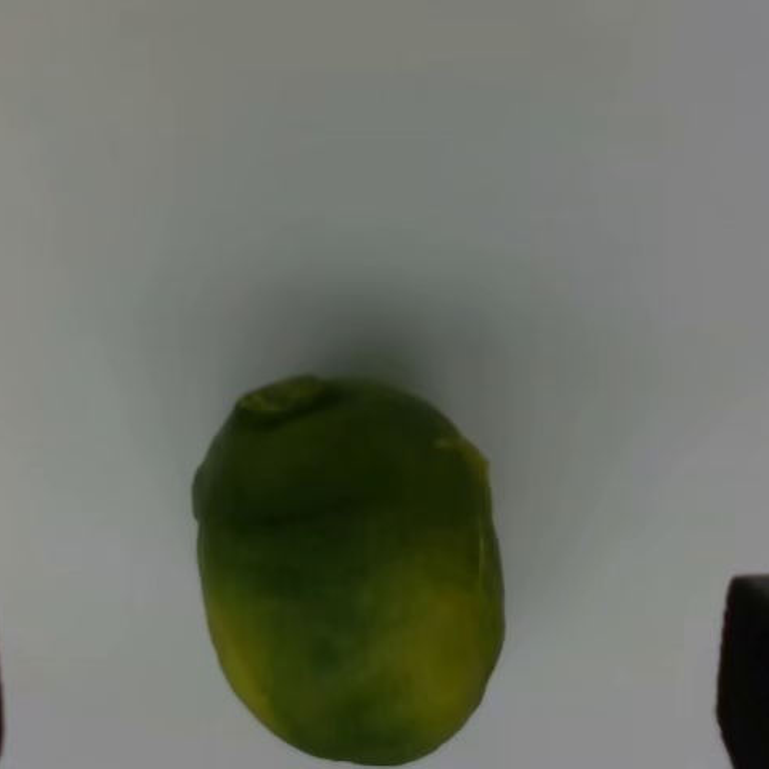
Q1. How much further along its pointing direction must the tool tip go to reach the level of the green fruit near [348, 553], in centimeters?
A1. About 5 centimeters, forward only.

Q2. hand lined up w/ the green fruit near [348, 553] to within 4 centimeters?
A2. Yep.

